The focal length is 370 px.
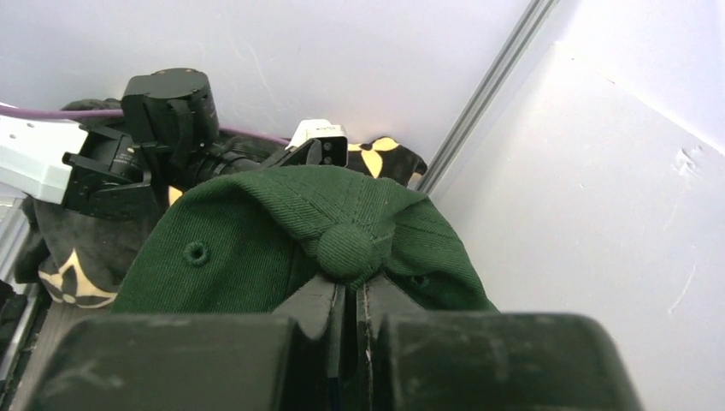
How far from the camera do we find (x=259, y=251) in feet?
0.384

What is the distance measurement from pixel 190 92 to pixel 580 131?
1.850ft

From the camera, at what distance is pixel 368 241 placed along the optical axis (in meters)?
0.100

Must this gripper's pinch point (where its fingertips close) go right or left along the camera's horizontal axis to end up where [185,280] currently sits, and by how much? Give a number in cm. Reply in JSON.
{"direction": "left", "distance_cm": 4.8}

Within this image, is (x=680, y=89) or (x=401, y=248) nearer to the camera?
(x=401, y=248)

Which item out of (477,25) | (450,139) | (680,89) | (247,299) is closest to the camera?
(247,299)

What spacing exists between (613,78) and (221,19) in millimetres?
594

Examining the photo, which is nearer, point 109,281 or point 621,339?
point 621,339

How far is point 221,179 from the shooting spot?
0.359 feet

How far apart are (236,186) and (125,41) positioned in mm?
597

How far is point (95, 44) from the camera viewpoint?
54.4 centimetres

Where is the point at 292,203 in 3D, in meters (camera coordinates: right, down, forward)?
(-0.018, -0.002, 0.104)

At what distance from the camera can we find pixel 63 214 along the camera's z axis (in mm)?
514

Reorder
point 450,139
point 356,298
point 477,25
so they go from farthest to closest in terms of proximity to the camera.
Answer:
point 450,139, point 477,25, point 356,298

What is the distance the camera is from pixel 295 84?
2.174 ft

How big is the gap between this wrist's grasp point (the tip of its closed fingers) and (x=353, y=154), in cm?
58.8

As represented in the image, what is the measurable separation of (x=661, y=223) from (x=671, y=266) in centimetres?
5.5

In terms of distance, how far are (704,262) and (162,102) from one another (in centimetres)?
59.6

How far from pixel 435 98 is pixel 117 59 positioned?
563 mm

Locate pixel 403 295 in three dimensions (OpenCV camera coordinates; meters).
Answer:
(0.011, 0.022, 0.093)

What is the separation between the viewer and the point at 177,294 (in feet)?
0.354

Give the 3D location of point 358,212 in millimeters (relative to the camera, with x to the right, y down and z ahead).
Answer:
(0, 1, 106)

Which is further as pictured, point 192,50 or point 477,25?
point 477,25

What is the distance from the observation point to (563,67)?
0.614 metres

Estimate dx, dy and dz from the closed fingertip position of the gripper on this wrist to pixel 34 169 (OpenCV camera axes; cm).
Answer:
(-26.7, -5.2, 15.6)

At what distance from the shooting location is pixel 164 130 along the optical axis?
1.006ft

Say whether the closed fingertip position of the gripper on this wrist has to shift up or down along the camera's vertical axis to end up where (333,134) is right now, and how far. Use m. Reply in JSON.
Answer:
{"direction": "up", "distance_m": 0.093}
